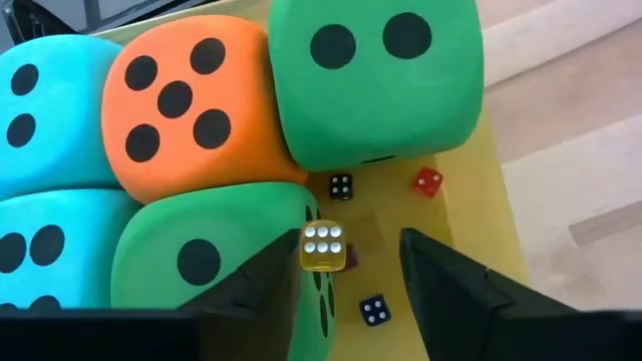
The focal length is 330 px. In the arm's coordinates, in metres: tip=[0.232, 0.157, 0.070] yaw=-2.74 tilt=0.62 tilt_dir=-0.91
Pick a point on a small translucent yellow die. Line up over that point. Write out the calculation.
Small translucent yellow die: pixel (325, 247)
Where the gripper would land: (353, 239)
Error right in the picture ≈ -0.007 m
Error up in the picture ≈ -0.003 m
Picture right, in the arm's axes = (cos(yaw), sin(yaw)) = (cos(-2.74), sin(-2.74)) = (-0.920, -0.391)
Picture up, in the arm's axes = (-sin(yaw), cos(yaw)) = (0.391, -0.920)
Move = error right * picture right + error up * picture up = -0.007 * (-0.920, -0.391) + (-0.003) * (0.391, -0.920) = (0.005, 0.005) m
Goal = tip + move = (0.232, 0.157) + (0.005, 0.005) = (0.237, 0.162) m
Length of the move = sqrt(0.005^2 + 0.005^2) = 0.007 m
Lined up before moving (within 0.02 m)? 0.007 < 0.02, so yes
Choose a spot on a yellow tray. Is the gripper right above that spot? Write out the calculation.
Yellow tray: pixel (482, 217)
Where the gripper would land: (353, 239)
Error right in the picture ≈ 0.066 m
Error up in the picture ≈ 0.019 m
Picture right, in the arm's axes = (cos(yaw), sin(yaw)) = (cos(-2.74), sin(-2.74)) = (-0.920, -0.391)
Picture up, in the arm's axes = (-sin(yaw), cos(yaw)) = (0.391, -0.920)
Move = error right * picture right + error up * picture up = 0.066 * (-0.920, -0.391) + 0.019 * (0.391, -0.920) = (-0.053, -0.043) m
Goal = tip + move = (0.232, 0.157) + (-0.053, -0.043) = (0.179, 0.114) m
Length of the move = sqrt((-0.053)^2 + (-0.043)^2) = 0.068 m
Lined up (within 0.02 m)? 0.068 >= 0.02, so no
